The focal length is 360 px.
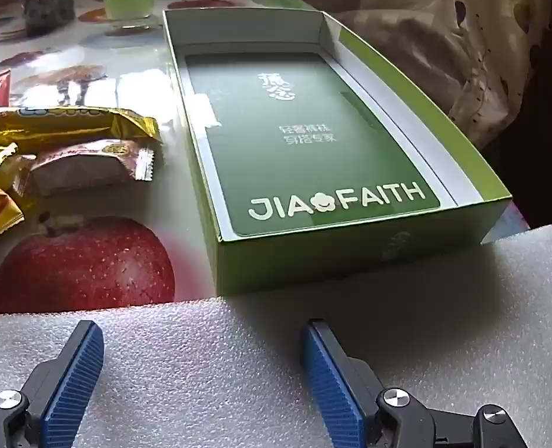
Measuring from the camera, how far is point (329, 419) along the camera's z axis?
0.290 ft

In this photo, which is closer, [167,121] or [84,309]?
[84,309]

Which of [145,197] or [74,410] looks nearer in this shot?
[74,410]

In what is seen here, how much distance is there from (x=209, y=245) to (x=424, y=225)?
8.7 cm

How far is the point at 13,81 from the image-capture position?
0.759ft

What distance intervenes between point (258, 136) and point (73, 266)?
0.410 ft

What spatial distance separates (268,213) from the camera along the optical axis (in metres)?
0.17

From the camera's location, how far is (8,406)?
5.7 centimetres

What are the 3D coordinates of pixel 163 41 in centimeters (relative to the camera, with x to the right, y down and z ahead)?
(-9.7, -17.1, 29.4)

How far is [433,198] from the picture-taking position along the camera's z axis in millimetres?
192

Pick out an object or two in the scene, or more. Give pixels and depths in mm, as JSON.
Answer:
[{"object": "open green box", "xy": [318, 150], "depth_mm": 205}]

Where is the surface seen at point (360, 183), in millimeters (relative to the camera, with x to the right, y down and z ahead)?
(46, -22, 192)

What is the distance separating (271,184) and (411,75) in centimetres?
52.5

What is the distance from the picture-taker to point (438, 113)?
0.638 ft

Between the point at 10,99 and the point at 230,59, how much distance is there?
7.11 inches

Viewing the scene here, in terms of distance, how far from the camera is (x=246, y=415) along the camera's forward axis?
0.10 m

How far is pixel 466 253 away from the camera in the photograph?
0.17 metres

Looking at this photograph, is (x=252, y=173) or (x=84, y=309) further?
(x=252, y=173)
